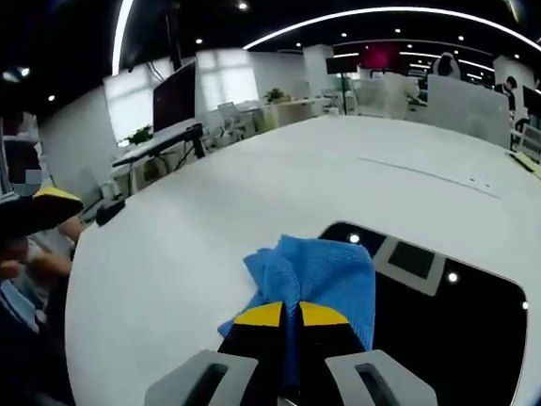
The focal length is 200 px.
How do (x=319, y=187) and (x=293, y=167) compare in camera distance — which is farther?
(x=293, y=167)

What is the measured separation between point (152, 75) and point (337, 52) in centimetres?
511.0

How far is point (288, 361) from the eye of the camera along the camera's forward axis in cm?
8.1

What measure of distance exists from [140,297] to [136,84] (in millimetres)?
4510

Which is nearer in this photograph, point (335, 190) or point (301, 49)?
point (335, 190)

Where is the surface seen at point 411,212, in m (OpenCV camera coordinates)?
(0.163, 0.009, 0.187)

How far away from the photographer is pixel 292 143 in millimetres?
528

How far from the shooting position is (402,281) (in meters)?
0.118

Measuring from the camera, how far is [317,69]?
15.417 feet

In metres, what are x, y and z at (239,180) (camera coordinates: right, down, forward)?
(-0.059, -0.043, 0.368)

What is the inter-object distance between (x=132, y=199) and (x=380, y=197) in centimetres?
58.0

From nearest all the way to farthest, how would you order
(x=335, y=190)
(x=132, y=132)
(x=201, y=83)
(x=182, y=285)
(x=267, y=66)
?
(x=182, y=285), (x=335, y=190), (x=132, y=132), (x=201, y=83), (x=267, y=66)

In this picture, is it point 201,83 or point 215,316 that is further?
point 201,83

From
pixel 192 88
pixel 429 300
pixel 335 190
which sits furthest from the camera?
pixel 192 88

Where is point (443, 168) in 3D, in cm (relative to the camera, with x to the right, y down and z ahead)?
(32.3, -7.3, 26.1)

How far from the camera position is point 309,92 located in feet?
17.397

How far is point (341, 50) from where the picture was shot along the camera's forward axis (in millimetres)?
4390

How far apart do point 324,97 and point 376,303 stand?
4.196 metres

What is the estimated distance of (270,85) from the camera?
15.389 ft

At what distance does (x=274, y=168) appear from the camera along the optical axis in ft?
1.259

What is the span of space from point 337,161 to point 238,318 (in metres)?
0.336

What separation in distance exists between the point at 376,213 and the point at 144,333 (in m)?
0.271

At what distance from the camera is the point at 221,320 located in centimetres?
13.0
